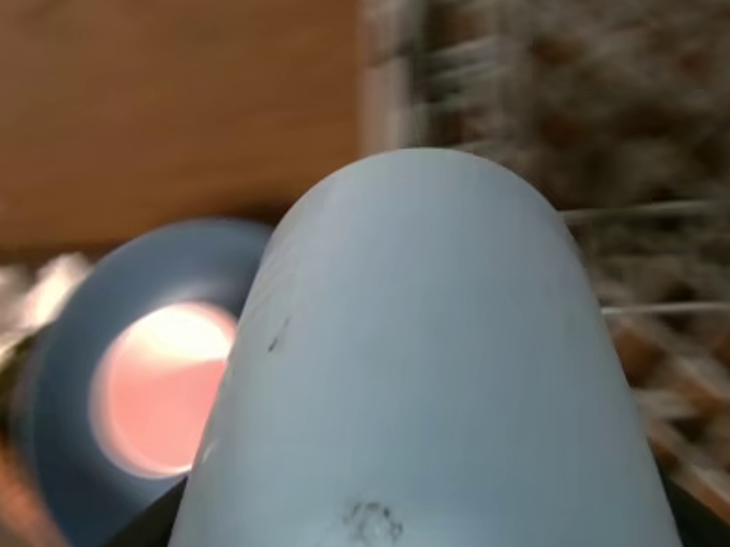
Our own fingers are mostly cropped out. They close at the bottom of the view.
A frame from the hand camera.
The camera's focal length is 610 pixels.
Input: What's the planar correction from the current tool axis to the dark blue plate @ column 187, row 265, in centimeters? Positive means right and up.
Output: [-13.2, -5.7]
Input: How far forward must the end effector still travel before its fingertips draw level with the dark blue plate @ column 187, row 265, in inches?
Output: 10.3
